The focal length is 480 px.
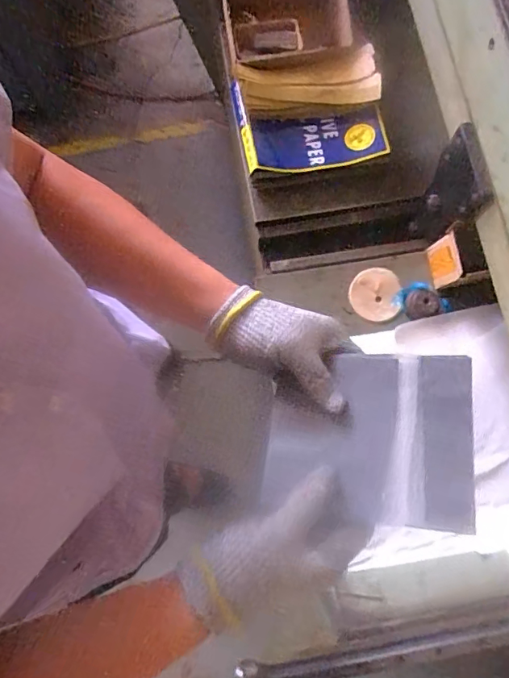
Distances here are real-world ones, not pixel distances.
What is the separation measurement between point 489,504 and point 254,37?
106.7cm

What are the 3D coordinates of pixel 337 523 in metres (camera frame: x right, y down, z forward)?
(0.057, 0.127, 0.334)

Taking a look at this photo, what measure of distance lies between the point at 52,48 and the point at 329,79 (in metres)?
1.168

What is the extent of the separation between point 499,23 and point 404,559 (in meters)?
0.851

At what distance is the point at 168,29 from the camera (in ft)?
5.594

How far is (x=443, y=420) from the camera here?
1.150ft

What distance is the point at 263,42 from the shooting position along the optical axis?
105.3 centimetres

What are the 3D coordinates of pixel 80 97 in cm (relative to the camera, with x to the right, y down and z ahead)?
(-62.5, -86.6, 172.7)

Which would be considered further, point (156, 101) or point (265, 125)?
point (156, 101)

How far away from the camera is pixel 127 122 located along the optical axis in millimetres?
1682

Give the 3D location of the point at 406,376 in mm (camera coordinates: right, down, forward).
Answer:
(115, 29, 366)

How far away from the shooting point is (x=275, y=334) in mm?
370

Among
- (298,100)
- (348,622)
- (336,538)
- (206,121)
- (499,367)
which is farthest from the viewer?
(206,121)

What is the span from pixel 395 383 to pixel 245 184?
735 millimetres

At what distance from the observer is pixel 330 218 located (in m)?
1.047

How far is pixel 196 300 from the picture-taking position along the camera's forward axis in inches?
15.37

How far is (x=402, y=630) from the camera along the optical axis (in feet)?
2.563

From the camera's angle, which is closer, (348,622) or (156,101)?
(348,622)

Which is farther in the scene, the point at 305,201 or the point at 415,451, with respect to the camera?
the point at 305,201

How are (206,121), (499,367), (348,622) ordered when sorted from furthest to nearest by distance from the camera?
(206,121) > (499,367) > (348,622)

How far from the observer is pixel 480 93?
2.448 feet

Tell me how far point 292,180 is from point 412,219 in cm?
26.4

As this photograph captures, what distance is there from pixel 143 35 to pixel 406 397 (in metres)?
1.807
